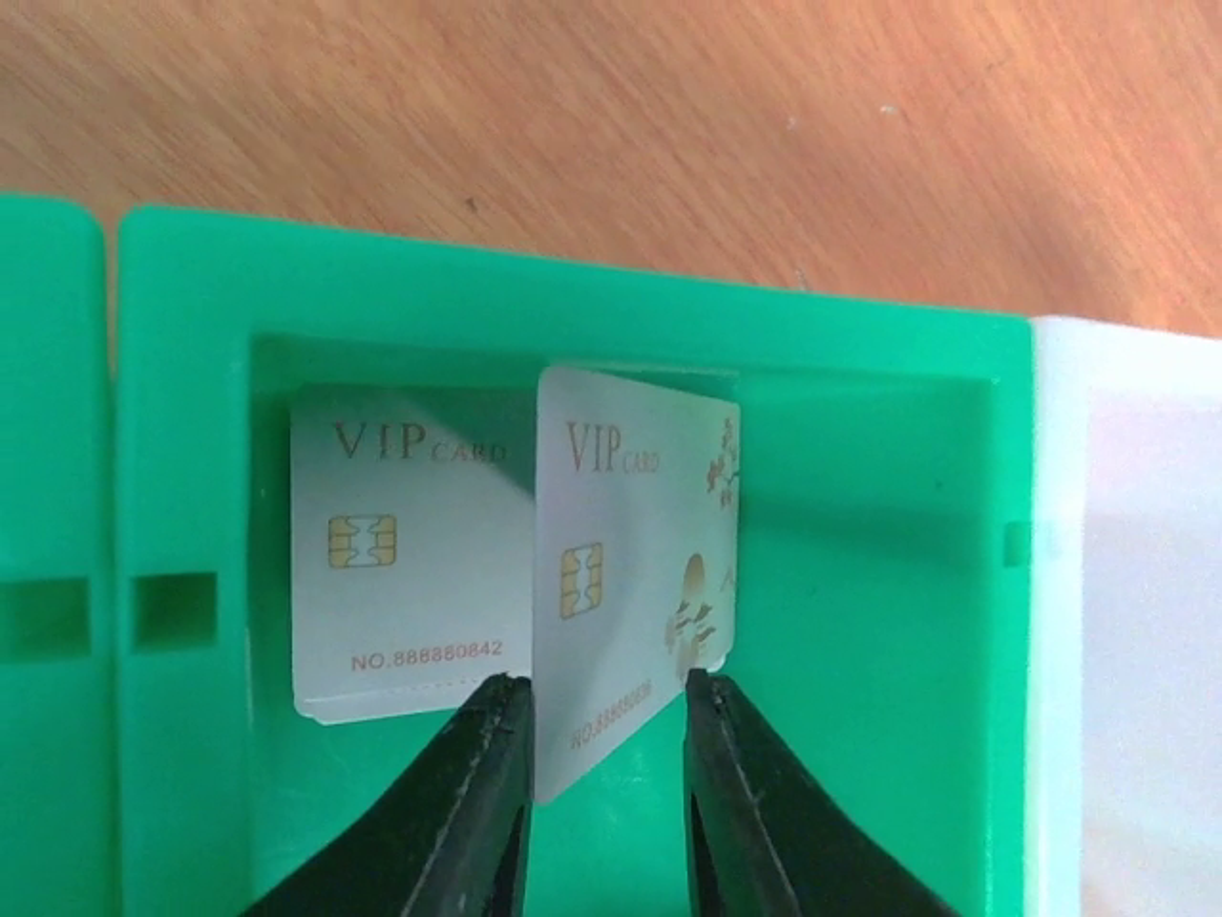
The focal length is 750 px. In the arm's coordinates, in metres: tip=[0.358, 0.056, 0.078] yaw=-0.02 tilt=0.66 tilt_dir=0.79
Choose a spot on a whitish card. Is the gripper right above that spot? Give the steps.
Whitish card: pixel (413, 482)
Spot straight below the gripper: (589, 704)
Gap right in the picture: about -0.015 m
Gap up in the picture: about 0.029 m
Picture right, in the arm's axes = (cos(yaw), sin(yaw)) = (cos(-0.02), sin(-0.02)) = (1.000, -0.020)
Picture up, in the arm's axes = (-sin(yaw), cos(yaw)) = (0.020, 1.000)
Move = gap right * picture right + gap up * picture up = -0.015 * (1.000, -0.020) + 0.029 * (0.020, 1.000) = (-0.014, 0.029) m
Goal = tip + move = (0.358, 0.056) + (-0.014, 0.029) = (0.344, 0.085) m
Distance to move = sqrt((-0.014)^2 + 0.029^2) = 0.032 m
Lined up (within 0.02 m)? 0.032 >= 0.02, so no
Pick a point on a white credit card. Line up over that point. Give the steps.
White credit card: pixel (638, 459)
Spot straight below the gripper: (589, 704)
Gap right in the picture: about 0.010 m
Gap up in the picture: about 0.033 m
Picture right, in the arm's axes = (cos(yaw), sin(yaw)) = (cos(-0.02), sin(-0.02)) = (1.000, -0.020)
Picture up, in the arm's axes = (-sin(yaw), cos(yaw)) = (0.020, 1.000)
Move = gap right * picture right + gap up * picture up = 0.010 * (1.000, -0.020) + 0.033 * (0.020, 1.000) = (0.011, 0.033) m
Goal = tip + move = (0.358, 0.056) + (0.011, 0.033) = (0.369, 0.089) m
Distance to move = sqrt(0.011^2 + 0.033^2) = 0.035 m
Lined up already (within 0.02 m)? 0.035 >= 0.02, so no
